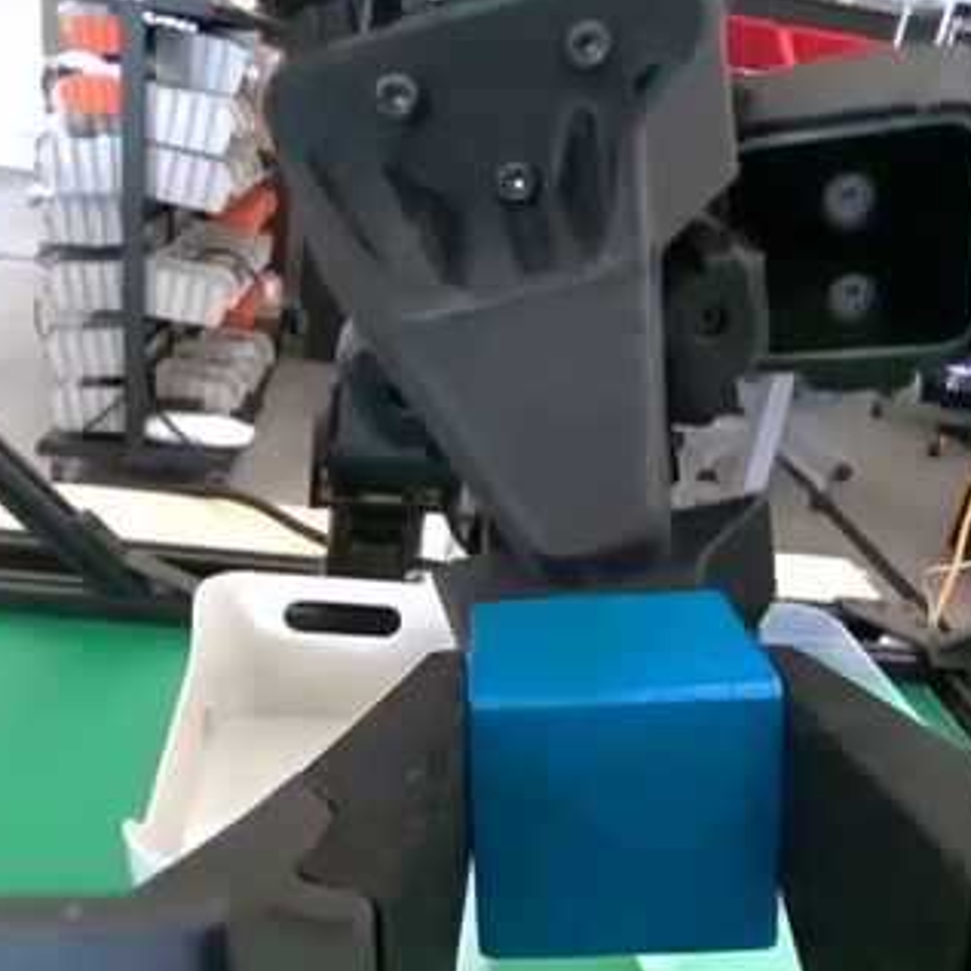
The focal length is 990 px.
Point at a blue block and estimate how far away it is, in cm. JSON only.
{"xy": [626, 721], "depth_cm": 8.8}
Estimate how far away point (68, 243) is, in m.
2.38
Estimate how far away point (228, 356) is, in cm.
283.5
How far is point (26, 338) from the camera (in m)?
3.31
